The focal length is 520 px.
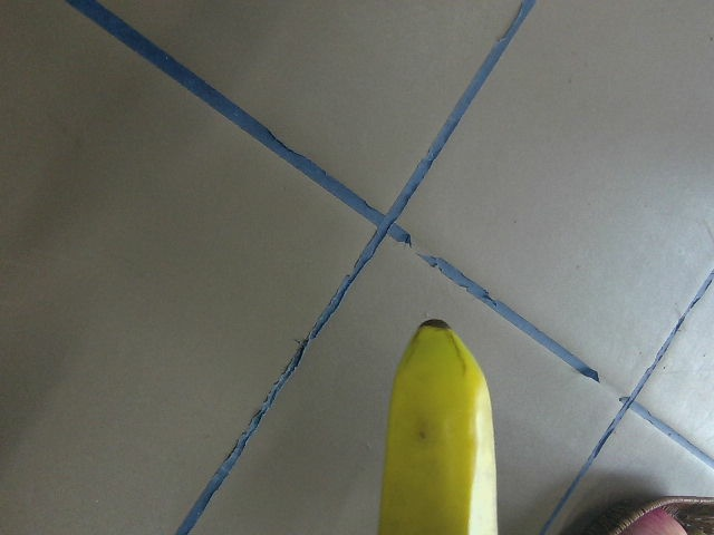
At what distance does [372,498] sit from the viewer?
1.534 ft

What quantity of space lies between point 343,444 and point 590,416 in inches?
11.81

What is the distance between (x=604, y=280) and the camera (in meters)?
0.52

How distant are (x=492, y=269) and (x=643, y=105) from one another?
20.7cm

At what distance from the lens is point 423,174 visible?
0.40 metres

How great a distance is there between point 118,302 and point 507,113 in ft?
1.04

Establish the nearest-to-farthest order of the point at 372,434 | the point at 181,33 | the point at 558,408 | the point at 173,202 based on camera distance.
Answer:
1. the point at 181,33
2. the point at 173,202
3. the point at 372,434
4. the point at 558,408

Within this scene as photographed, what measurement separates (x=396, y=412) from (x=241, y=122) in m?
0.23

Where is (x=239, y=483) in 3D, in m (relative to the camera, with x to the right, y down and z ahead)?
(-0.092, 0.166, 0.404)

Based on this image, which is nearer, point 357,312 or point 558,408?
point 357,312

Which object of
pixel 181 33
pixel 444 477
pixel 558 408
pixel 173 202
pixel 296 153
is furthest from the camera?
pixel 558 408

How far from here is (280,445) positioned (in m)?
0.41

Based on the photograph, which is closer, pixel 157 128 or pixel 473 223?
pixel 157 128

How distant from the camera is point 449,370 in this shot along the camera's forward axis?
0.17m

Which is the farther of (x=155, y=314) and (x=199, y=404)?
(x=199, y=404)

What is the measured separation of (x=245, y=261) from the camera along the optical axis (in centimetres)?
35.6

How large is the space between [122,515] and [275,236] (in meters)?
0.23

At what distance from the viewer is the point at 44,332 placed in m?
0.32

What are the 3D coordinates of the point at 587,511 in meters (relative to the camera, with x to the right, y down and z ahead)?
(0.275, 0.288, 0.618)

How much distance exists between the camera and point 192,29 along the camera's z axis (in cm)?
30.3

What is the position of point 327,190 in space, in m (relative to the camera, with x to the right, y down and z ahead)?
(-0.021, -0.057, 0.367)

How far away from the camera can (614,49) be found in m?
0.44

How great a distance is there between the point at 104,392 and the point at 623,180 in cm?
47.1
